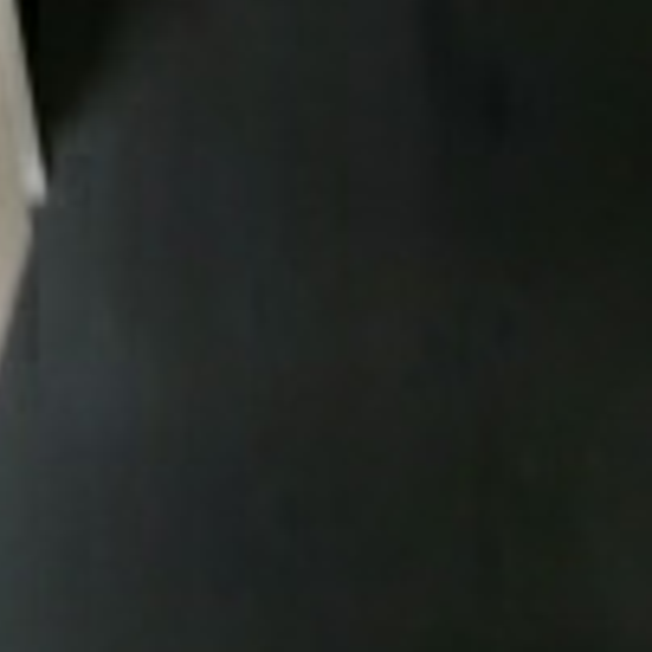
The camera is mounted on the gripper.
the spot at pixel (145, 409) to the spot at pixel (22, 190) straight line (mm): 31
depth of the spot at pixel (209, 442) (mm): 186
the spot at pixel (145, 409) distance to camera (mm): 184
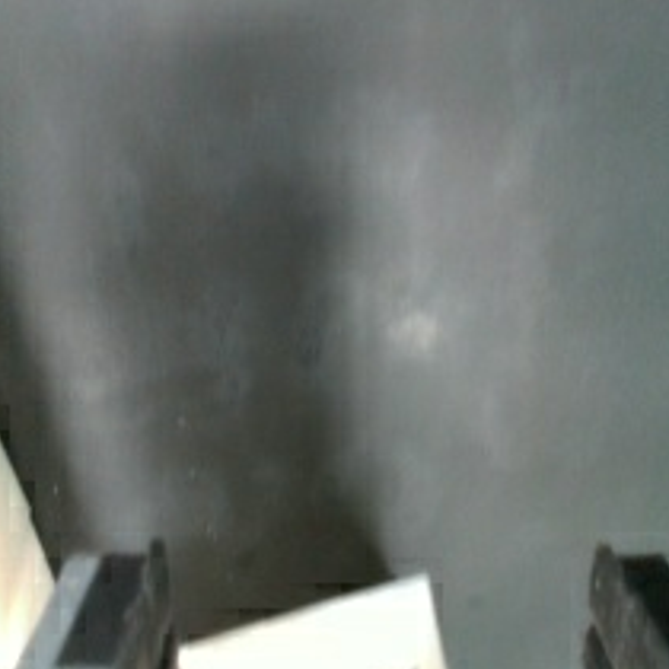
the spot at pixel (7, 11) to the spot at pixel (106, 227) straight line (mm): 33
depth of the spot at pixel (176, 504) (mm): 162
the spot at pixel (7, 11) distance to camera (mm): 108
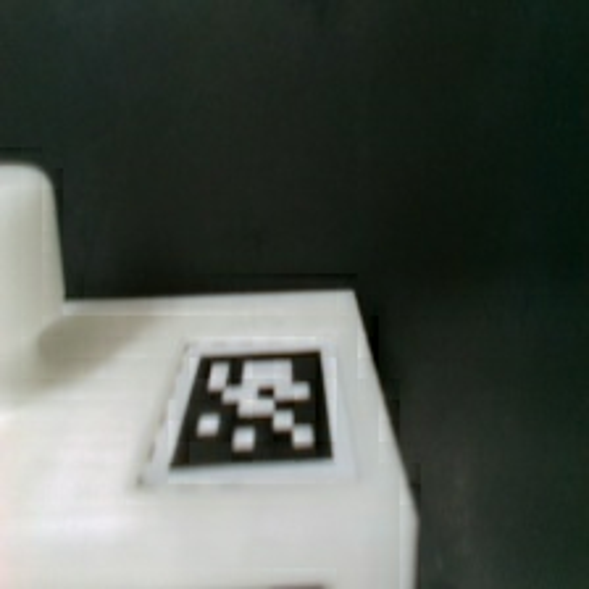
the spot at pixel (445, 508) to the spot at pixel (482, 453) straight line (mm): 11
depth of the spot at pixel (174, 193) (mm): 85
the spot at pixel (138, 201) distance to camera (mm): 86
